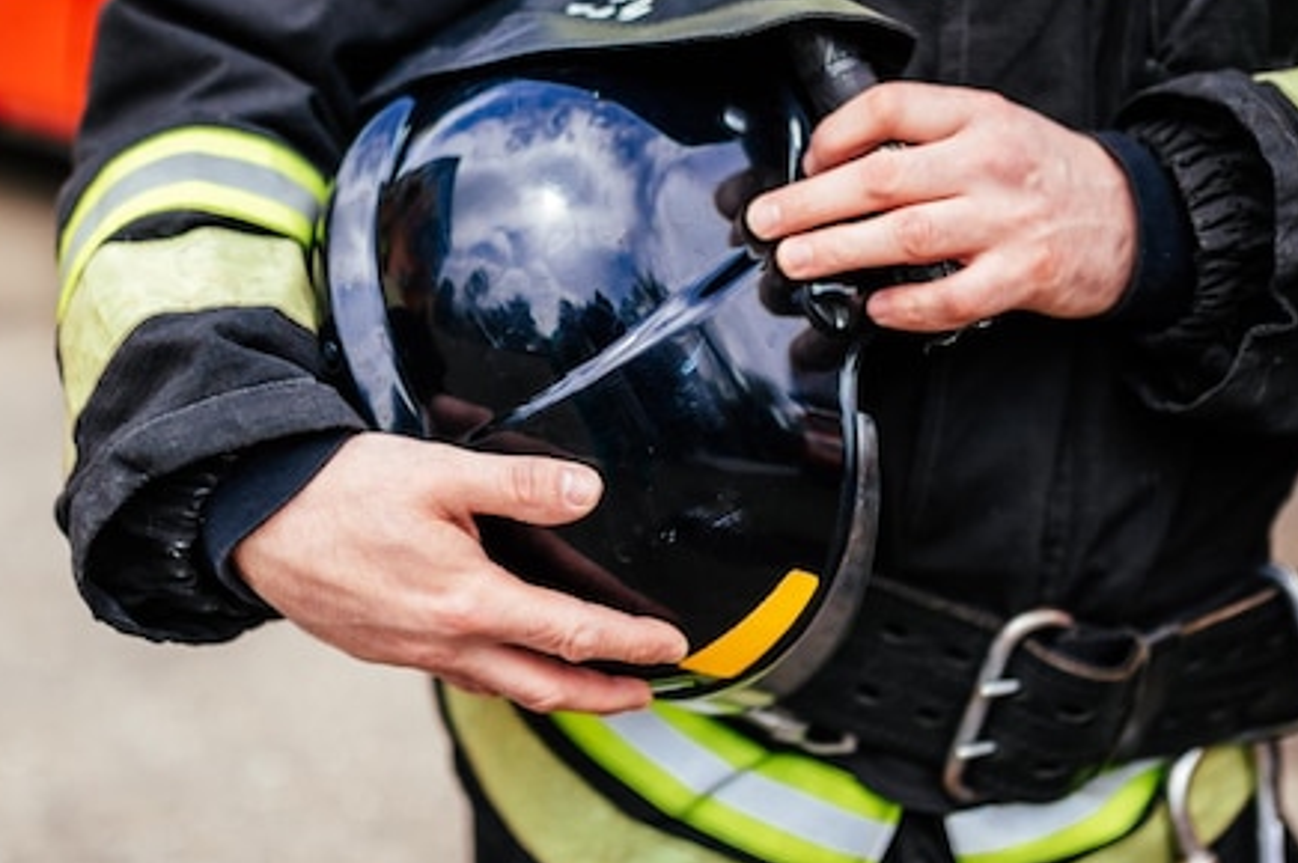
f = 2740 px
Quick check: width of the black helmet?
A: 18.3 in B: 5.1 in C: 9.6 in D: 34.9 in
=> C
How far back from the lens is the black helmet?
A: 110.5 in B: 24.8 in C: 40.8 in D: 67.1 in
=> C
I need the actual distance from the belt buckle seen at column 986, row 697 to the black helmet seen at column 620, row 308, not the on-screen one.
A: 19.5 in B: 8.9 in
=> B
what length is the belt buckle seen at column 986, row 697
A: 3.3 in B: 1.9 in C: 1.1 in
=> A
